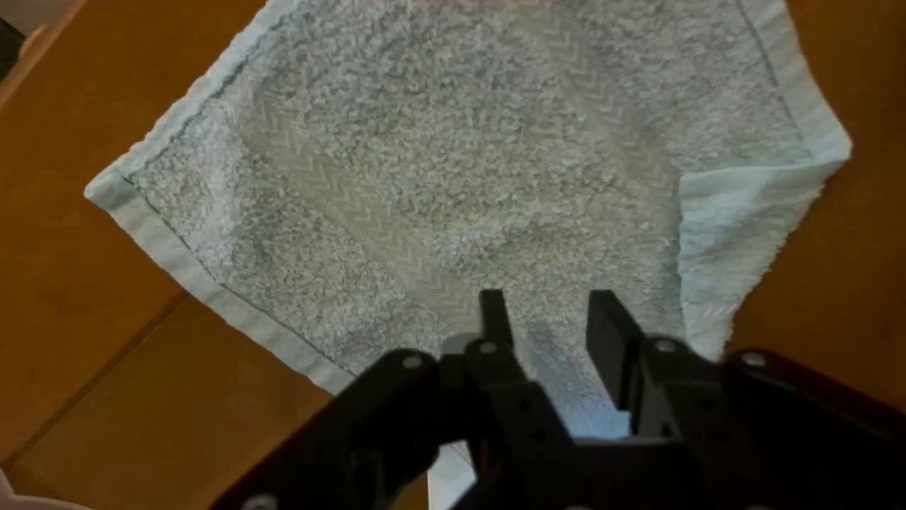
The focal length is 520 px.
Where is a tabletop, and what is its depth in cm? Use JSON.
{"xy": [78, 341], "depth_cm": 21.0}
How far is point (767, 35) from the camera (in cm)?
18.5
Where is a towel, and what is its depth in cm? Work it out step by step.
Pixel: (425, 212)
Opposite edges: (115, 219), (801, 219)
Span in pixels = 801 - 115 = 686 px
Real span ≈ 26.5 cm
Depth = focal length × real span / span in pixels = 520 × 26.5 / 686 = 20.1 cm
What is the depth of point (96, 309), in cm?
20.5
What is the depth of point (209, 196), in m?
0.186
